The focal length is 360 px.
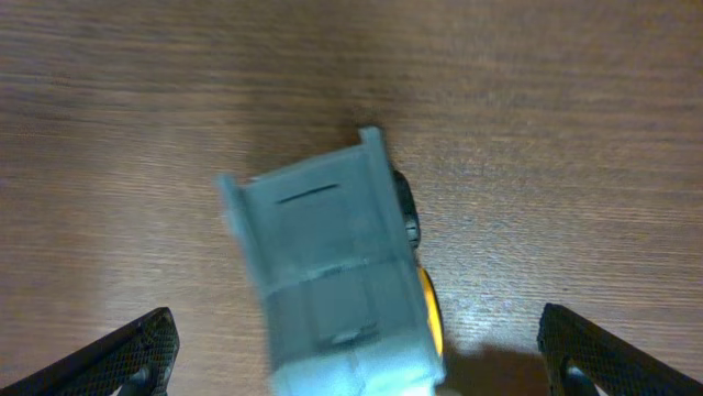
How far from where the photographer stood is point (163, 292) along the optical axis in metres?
0.170

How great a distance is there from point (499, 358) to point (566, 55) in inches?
5.69

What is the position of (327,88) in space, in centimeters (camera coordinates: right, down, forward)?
(-0.9, -4.7, 15.6)

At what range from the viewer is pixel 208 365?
0.575 feet

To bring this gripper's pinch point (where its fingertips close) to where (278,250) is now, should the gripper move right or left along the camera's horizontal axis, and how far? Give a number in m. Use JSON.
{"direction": "left", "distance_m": 0.019}

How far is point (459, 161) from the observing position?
0.161 meters

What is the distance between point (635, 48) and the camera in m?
0.154

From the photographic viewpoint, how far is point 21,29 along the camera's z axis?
15.2 cm

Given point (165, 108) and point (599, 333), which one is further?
point (165, 108)

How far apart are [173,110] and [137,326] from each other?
10.5cm

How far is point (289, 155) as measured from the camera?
160mm

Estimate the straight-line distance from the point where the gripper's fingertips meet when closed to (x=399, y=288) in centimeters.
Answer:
1.7

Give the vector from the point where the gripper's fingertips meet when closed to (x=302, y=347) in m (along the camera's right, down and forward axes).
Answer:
(-0.012, 0.005, -0.001)

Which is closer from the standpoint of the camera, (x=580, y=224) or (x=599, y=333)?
(x=599, y=333)

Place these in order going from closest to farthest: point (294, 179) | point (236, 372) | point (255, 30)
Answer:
point (294, 179) < point (255, 30) < point (236, 372)

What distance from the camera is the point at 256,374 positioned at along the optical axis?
17.6cm

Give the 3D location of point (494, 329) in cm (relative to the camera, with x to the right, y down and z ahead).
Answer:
(7.1, 6.5, 17.3)

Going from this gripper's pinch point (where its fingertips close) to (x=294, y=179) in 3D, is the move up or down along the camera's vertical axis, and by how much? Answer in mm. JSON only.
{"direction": "up", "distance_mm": 40}

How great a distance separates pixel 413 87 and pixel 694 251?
0.508ft

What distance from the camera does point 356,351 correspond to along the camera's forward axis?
9.2 centimetres

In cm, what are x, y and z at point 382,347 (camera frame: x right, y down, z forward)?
(0.9, 3.9, 9.2)

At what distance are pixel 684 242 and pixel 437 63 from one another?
14.5cm

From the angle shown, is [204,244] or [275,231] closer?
[275,231]

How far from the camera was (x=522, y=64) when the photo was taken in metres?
0.155

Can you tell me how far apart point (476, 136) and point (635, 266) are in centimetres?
10.0

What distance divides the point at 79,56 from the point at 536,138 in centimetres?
20.5

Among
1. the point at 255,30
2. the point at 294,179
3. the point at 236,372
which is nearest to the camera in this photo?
the point at 294,179
